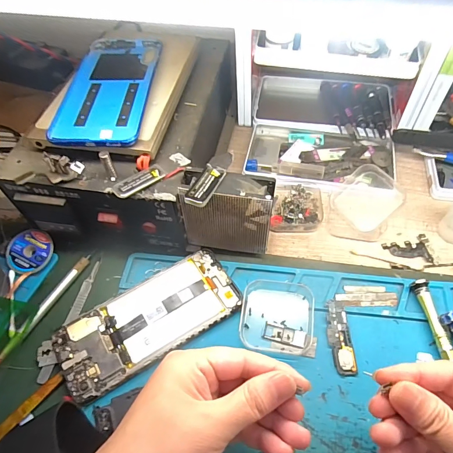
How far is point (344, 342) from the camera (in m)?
0.298
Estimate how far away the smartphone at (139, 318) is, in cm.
30.2
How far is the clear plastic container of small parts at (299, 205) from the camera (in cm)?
37.7
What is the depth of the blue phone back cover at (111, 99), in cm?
32.4
